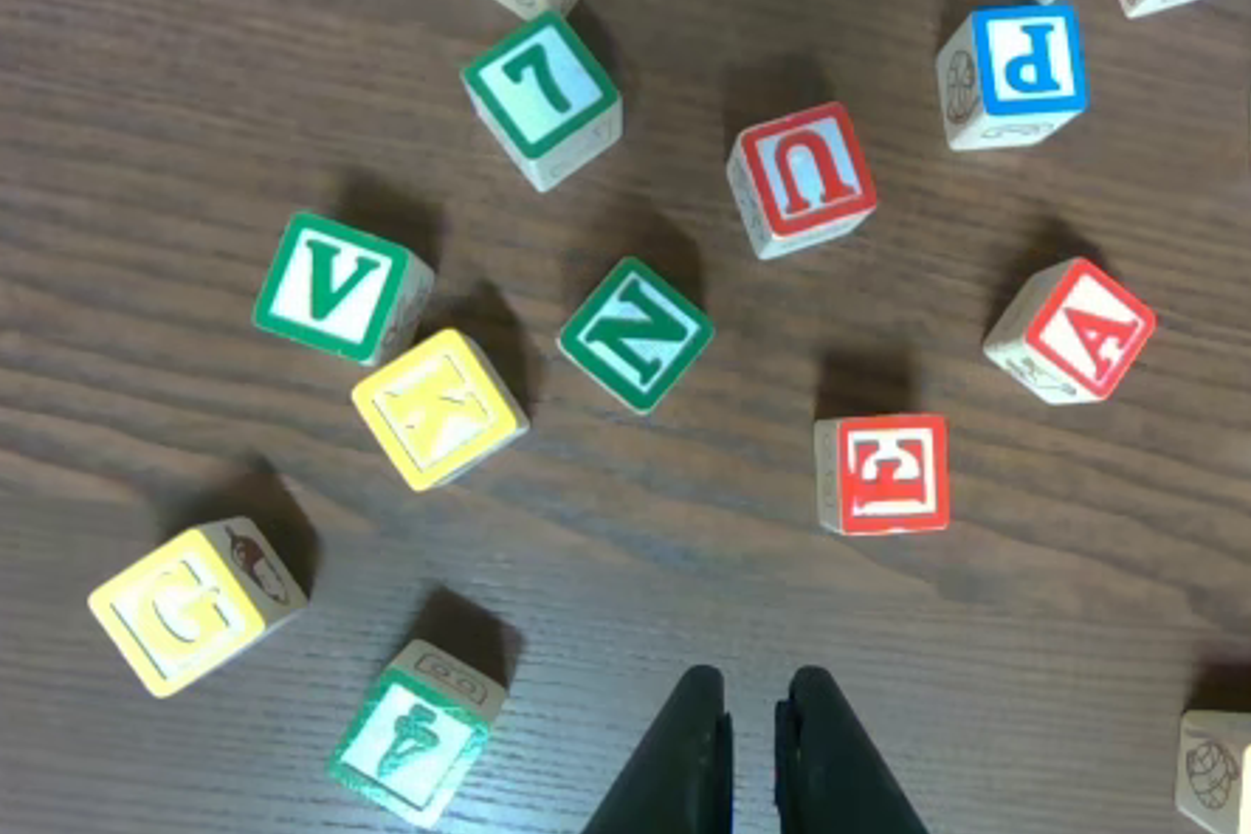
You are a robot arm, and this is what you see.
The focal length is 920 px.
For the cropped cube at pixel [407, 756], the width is 2.9 cm.
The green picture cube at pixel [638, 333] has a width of 3.0 cm.
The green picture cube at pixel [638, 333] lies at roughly 23.0 cm from the camera.
